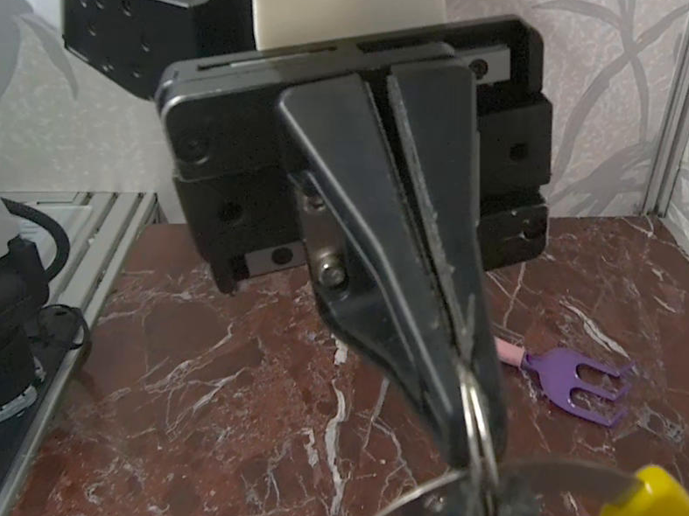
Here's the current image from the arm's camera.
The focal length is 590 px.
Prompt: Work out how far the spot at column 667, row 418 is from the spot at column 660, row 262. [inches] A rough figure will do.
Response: Best guess: 10 inches.

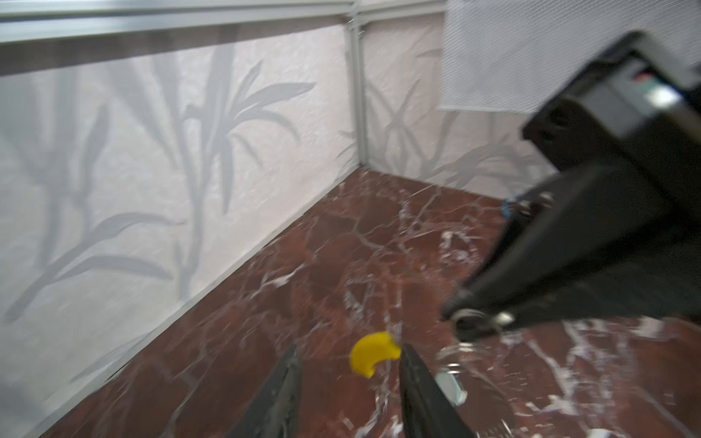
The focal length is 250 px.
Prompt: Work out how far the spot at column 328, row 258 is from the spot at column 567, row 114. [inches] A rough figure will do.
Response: Best guess: 17 inches.

